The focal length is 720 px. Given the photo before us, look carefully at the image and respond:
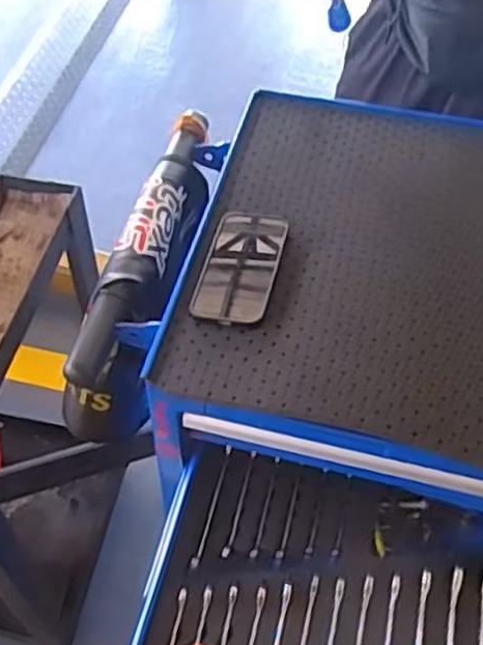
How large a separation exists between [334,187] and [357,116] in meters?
0.133

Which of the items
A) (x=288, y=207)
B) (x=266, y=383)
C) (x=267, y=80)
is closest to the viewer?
(x=266, y=383)

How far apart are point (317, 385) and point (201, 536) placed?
22.2 centimetres

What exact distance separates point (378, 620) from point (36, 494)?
103.7 centimetres

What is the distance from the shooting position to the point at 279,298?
716 millimetres

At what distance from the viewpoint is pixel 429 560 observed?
727 mm

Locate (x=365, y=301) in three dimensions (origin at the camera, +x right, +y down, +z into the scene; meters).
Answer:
(0.120, -0.020, 0.706)

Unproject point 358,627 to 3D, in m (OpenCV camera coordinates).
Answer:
(0.111, 0.293, 0.684)

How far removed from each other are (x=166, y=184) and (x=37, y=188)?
0.264 metres

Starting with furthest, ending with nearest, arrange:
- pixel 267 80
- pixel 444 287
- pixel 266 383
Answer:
pixel 267 80
pixel 444 287
pixel 266 383

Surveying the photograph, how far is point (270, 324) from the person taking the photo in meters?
0.696

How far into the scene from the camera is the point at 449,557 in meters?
0.730

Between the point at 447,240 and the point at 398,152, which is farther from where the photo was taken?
the point at 398,152

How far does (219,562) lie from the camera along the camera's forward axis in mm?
720

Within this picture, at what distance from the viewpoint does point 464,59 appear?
1.144 m

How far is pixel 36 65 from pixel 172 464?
2.196 meters

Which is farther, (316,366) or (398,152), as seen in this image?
(398,152)

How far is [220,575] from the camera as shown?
2.331 feet

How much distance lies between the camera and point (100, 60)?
2.710 metres

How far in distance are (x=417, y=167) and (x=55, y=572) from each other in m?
1.122

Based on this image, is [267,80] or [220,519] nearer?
[220,519]

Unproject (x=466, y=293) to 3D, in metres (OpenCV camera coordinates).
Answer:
(0.223, -0.028, 0.727)

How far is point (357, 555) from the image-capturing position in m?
0.728
